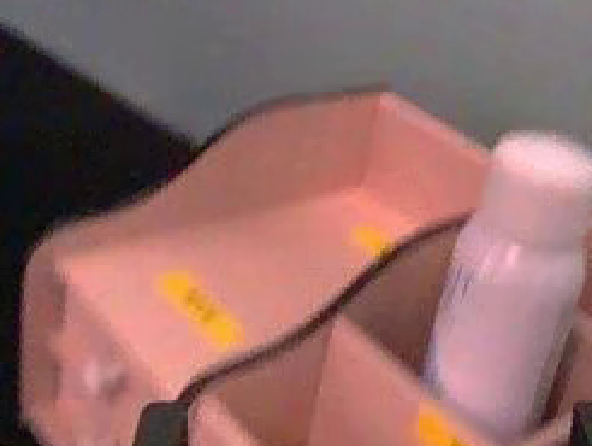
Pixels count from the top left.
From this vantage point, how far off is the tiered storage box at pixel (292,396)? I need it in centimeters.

Close to 35.1 centimeters.

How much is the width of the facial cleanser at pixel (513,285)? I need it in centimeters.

That'd be about 4.2 centimeters.

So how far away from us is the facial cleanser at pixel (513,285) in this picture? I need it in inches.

I'd say 11.7 inches.

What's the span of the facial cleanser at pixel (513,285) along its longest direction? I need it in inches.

close to 4.0 inches

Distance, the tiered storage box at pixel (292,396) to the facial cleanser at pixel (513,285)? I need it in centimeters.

10.3 centimeters

